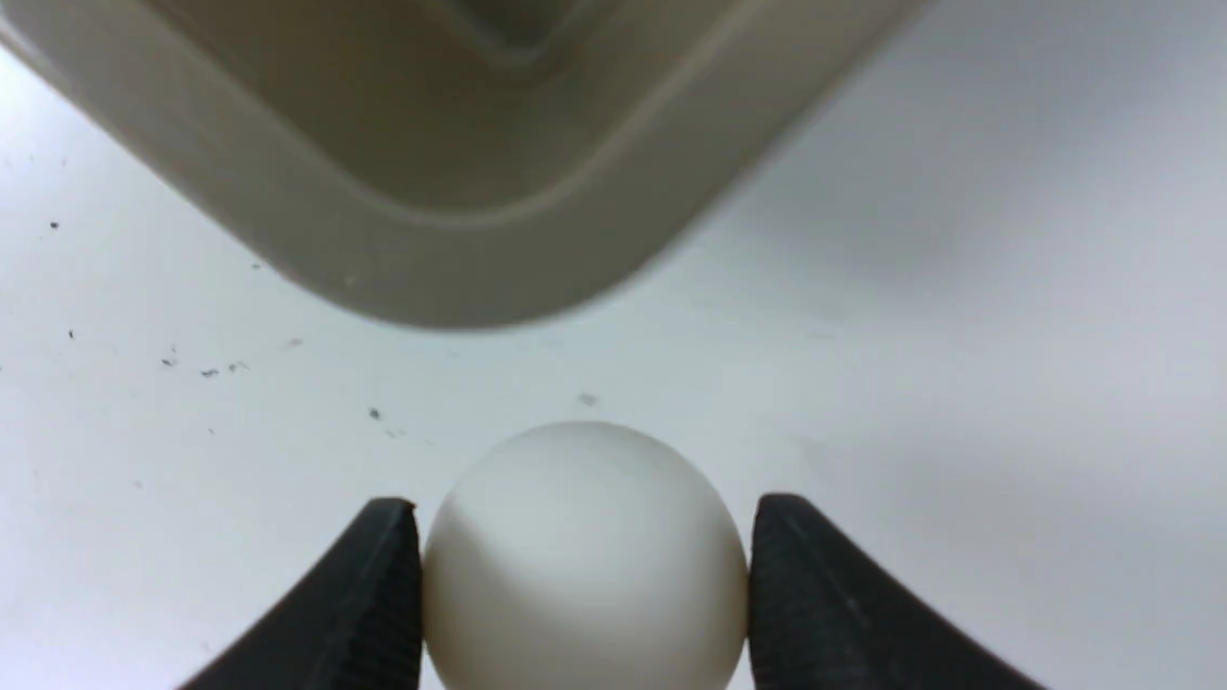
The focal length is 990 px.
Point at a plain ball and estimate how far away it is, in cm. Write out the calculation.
Pixel: (585, 563)
Edges: (425, 556), (744, 556)
Apparent size = 744 - 425 = 319 px
Actual size: about 3.6 cm
Distance = focal length * actual size / apparent size = 990 * 3.6 / 319 = 11.2 cm
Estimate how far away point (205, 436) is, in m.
0.218
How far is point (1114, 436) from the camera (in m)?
0.214
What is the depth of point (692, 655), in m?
0.104
